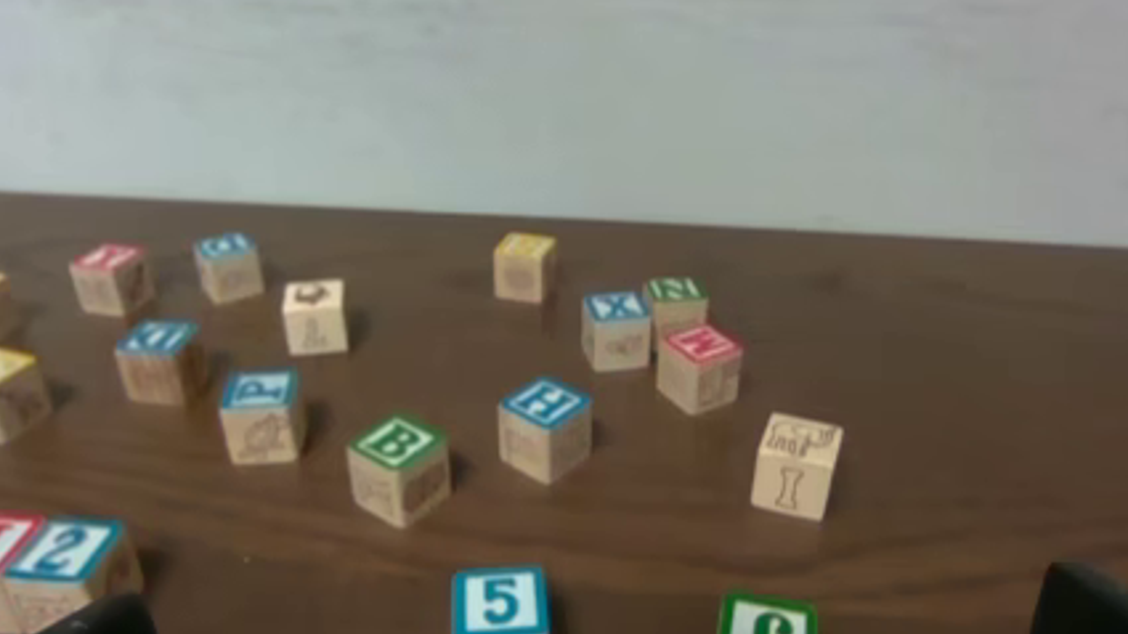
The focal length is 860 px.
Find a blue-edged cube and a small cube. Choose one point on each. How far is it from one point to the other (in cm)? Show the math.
Blue-edged cube: pixel (261, 415), depth ~ 36.8 cm
Small cube: pixel (545, 412), depth ~ 36.4 cm
Difference in the image plane ~ 12.1 cm
Depth difference = 36.8 - 36.4 = 0.4 cm
Straight-line distance = sqrt(difference in the image plane**2 + depth difference**2) = sqrt(12.1**2 + 0.4**2) = 12.1 cm
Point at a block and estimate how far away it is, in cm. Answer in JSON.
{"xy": [771, 627], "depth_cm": 26.9}
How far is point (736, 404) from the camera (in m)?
0.423
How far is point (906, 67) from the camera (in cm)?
55.0
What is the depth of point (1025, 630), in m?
0.306
